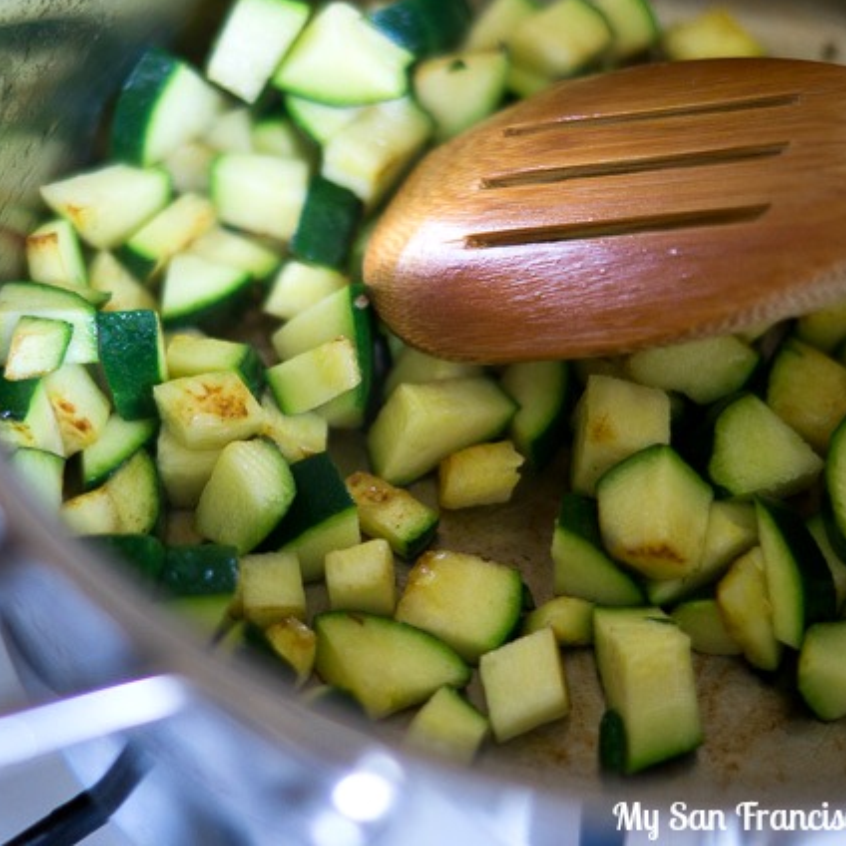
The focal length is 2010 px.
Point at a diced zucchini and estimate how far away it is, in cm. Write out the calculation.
Position in the image: (645, 691)
Opposite edges: (635, 611), (653, 765)
Size in the image = sqrt((653 - 635)^2 + (765 - 611)^2) = 155 px
True size ≈ 2.2 cm
Depth = focal length * true size / size in the image = 2010 * 2.2 / 155 = 28.5 cm
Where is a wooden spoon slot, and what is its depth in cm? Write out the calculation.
Position in the image: (633, 166)
Opposite edges: (481, 182), (789, 142)
Size in the image = sqrt((789 - 481)^2 + (182 - 142)^2) = 311 px
True size ≈ 4.6 cm
Depth = focal length * true size / size in the image = 2010 * 4.6 / 311 = 29.7 cm
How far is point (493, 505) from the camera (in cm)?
31.7
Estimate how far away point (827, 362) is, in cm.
31.8
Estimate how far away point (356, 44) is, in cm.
34.1
